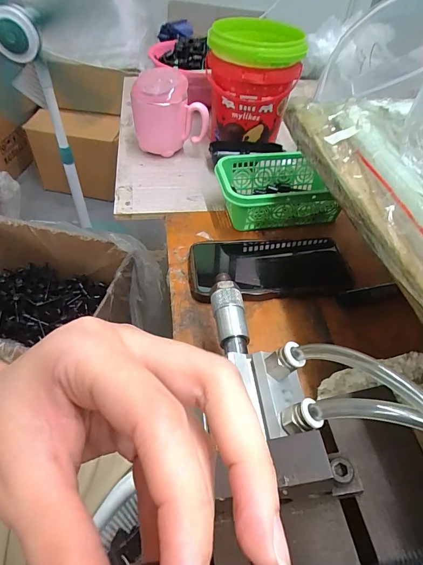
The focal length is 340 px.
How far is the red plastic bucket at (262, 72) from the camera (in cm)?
51.2
